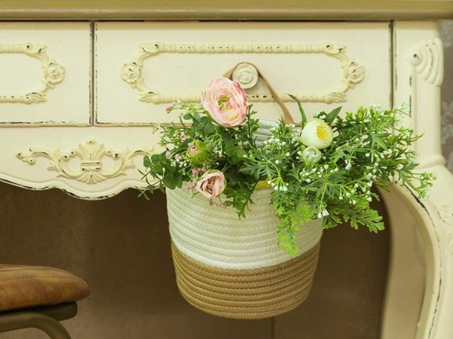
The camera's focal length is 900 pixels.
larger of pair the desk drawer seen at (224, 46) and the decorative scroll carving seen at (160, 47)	the desk drawer
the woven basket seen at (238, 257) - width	19.5 centimeters
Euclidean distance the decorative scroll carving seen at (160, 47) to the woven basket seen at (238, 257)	30.2 centimeters
